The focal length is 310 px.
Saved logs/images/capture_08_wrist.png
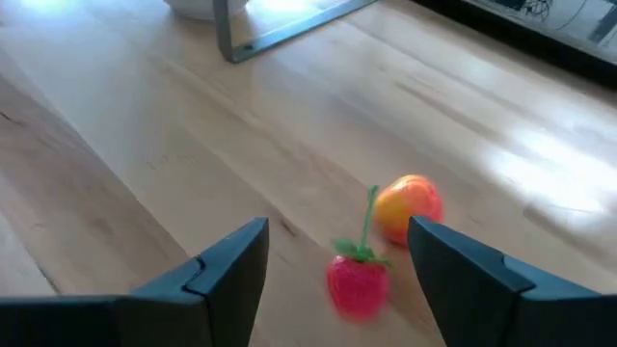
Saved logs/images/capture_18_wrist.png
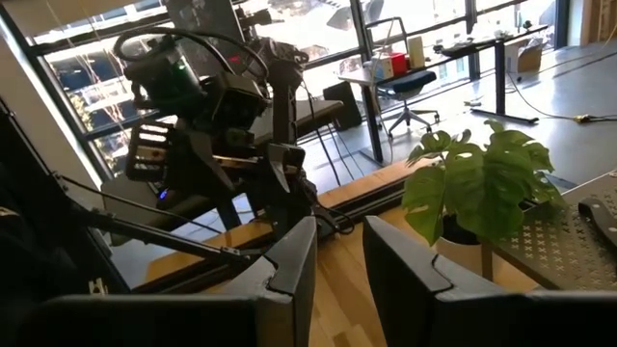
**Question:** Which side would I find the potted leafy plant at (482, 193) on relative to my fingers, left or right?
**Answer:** right

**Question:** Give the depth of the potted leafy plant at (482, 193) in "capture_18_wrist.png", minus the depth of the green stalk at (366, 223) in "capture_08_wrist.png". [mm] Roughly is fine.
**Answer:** 177

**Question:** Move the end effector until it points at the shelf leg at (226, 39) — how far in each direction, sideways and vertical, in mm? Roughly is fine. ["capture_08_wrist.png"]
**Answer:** left by 72, up by 67

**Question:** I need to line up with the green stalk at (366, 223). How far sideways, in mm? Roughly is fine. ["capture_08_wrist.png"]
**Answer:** right by 15

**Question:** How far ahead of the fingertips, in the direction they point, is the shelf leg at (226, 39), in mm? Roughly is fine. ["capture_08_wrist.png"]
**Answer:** 139

